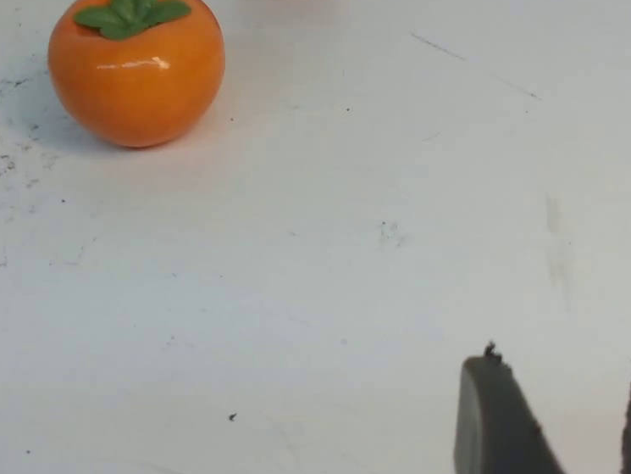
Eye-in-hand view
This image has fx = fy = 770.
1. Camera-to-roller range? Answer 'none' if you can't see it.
none
2. farther from camera: the spot at x=597, y=316 or the spot at x=294, y=194?
the spot at x=294, y=194
3. The orange persimmon is it farther from camera than the spot at x=571, y=404? Answer yes or no. Answer 'none' if you can't see it.
yes
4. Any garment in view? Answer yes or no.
no
